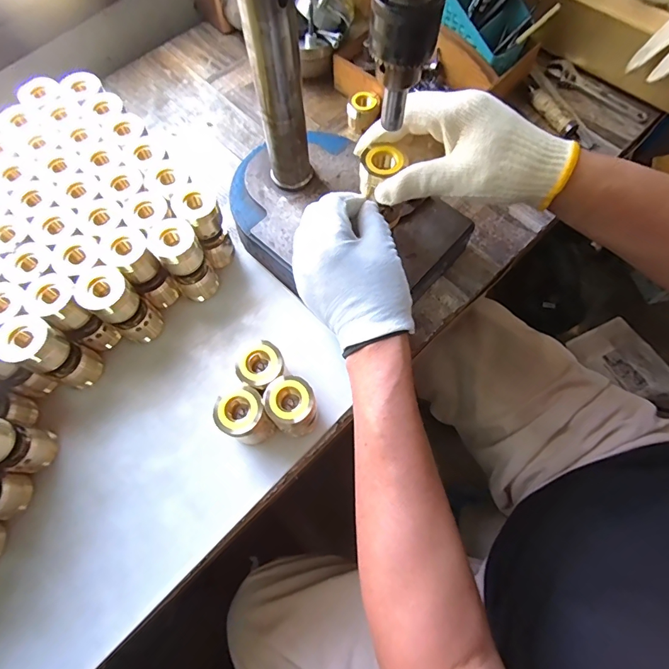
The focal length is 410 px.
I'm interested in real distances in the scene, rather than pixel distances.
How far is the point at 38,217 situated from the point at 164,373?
18.5 centimetres

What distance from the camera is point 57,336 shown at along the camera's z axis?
1.164ft

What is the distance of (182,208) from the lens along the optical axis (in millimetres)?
385

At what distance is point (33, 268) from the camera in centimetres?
36.3

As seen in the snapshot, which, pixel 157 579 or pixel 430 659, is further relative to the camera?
pixel 157 579

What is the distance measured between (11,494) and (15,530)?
0.048 metres

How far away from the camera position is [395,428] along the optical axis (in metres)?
0.297

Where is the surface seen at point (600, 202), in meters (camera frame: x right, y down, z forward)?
(0.209, -0.104, 0.319)

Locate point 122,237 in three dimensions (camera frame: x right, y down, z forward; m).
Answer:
(-0.194, -0.089, 0.372)

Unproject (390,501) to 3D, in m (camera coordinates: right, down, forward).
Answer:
(0.040, 0.119, 0.288)

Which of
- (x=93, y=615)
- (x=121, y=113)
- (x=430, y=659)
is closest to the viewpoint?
(x=430, y=659)

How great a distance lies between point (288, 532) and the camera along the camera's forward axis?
1.033m

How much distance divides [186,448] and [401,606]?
0.230m

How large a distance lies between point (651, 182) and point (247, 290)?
37.3cm

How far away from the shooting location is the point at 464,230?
42.9 centimetres

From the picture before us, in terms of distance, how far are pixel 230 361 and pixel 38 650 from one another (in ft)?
0.914

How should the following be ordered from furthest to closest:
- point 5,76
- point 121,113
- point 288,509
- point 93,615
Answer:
point 288,509, point 5,76, point 121,113, point 93,615

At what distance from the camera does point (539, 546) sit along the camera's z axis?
394 mm

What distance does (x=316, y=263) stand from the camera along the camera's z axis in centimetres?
31.3

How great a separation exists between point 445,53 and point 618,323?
38.37 inches

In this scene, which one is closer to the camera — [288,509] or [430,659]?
[430,659]

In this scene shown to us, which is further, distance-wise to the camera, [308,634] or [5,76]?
[5,76]

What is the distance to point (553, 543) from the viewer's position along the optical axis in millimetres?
378
